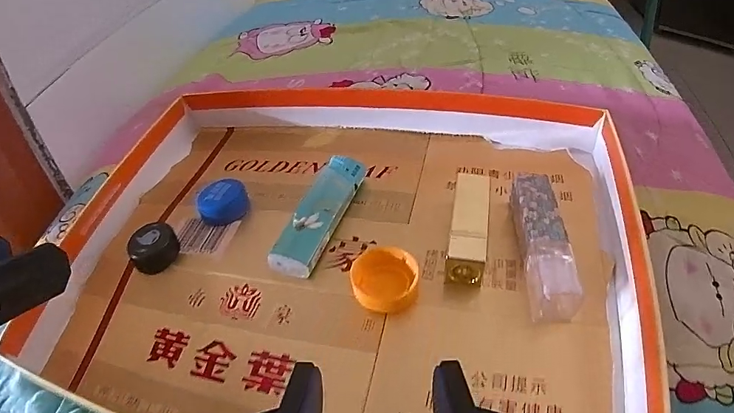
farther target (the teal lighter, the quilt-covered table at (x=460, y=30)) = the quilt-covered table
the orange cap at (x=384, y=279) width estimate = 3.1 centimetres
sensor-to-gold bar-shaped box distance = 20.5 centimetres
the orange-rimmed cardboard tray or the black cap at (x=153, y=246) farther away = the orange-rimmed cardboard tray
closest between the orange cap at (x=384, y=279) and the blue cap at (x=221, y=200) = the orange cap
